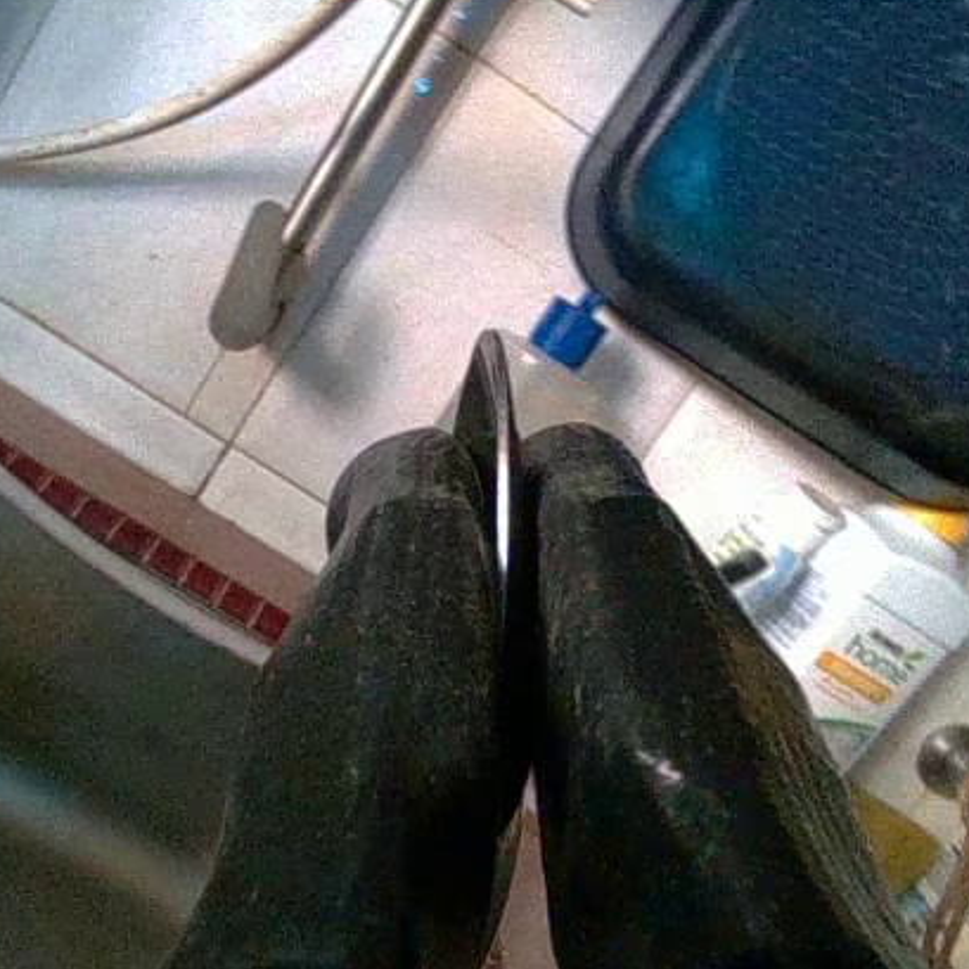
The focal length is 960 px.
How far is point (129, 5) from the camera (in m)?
0.47
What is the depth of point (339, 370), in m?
0.50
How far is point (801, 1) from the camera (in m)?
0.41
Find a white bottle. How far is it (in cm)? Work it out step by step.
Position in the image: (877, 610)
Opposite edges: (810, 558), (934, 671)
Size in pixels = sqrt((934 - 810)^2 + (671 - 558)^2) = 168 px
Actual size: about 7.5 cm
Distance = focal length * actual size / size in pixels = 960 * 7.5 / 168 = 42.9 cm
